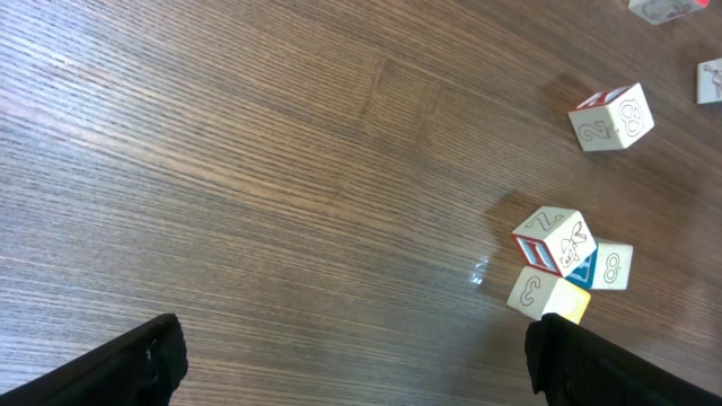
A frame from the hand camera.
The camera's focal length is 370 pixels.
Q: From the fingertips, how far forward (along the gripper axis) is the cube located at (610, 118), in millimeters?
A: About 147 mm.
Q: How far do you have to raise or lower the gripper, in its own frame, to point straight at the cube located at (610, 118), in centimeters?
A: It's 2.3 cm up.
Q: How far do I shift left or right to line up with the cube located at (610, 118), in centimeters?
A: Best guess: 14.9 cm to the right.
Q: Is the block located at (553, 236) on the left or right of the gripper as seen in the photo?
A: That's right.
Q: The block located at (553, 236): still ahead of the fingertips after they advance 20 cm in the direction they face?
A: no
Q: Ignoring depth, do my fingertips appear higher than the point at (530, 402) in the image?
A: Yes.
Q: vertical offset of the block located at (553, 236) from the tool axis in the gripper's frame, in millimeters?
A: Move 37 mm down.
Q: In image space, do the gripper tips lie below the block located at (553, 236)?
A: Yes.
